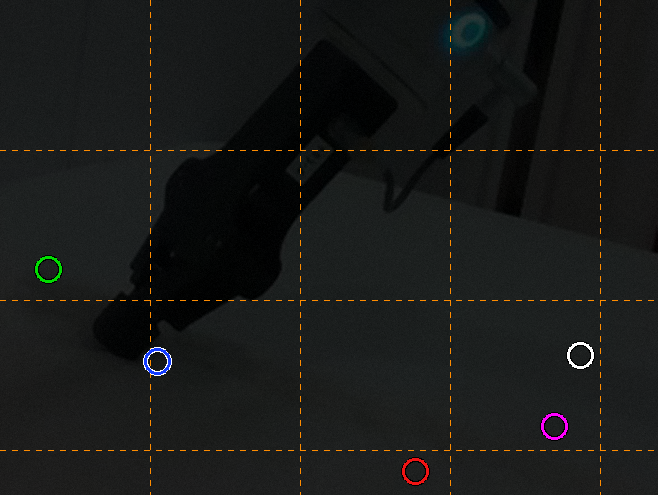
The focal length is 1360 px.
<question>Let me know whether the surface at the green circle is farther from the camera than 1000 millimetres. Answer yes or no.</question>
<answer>No.</answer>
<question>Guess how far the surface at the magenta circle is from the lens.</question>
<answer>Depth: 561 millimetres.</answer>
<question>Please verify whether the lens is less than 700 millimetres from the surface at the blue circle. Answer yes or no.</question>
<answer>Yes.</answer>
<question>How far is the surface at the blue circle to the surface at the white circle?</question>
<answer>222 millimetres</answer>
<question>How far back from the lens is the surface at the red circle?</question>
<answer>Somewhere near 483 millimetres.</answer>
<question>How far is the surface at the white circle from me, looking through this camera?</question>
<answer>The surface at the white circle sits about 658 millimetres away.</answer>
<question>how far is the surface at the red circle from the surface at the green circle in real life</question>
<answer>It comes to 234 millimetres.</answer>
